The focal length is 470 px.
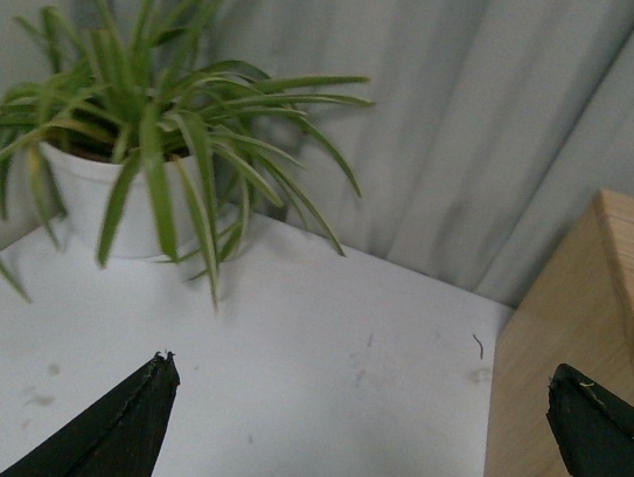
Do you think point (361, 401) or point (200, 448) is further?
point (361, 401)

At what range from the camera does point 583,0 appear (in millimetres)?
386

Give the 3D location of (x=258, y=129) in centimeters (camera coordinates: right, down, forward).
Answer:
(-6.9, -12.9, 55.9)

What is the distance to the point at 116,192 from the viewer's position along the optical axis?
34.9 centimetres

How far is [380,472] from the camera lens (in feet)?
1.25

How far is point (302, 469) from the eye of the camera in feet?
1.21

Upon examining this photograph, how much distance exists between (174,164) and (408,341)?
303 millimetres

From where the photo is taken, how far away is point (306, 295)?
0.53 metres

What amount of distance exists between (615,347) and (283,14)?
42.2cm

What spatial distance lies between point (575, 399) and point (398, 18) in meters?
0.43

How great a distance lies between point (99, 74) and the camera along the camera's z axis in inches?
16.32

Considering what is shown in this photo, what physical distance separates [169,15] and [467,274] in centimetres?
44.2

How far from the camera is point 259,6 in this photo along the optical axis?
49.2cm

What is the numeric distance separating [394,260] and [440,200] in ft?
0.37

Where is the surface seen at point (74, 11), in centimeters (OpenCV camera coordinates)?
(-24.8, -23.1, 48.1)

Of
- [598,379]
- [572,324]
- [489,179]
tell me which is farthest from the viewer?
[489,179]

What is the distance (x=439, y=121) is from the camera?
0.49 metres

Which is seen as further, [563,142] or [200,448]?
[563,142]

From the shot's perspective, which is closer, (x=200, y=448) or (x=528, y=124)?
(x=200, y=448)

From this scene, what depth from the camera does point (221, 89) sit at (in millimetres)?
505

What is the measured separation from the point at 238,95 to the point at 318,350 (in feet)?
0.93

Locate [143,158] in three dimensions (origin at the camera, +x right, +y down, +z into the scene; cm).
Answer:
(-14.6, -6.7, 39.4)

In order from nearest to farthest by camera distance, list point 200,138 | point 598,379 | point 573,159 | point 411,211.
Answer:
point 598,379 → point 200,138 → point 573,159 → point 411,211
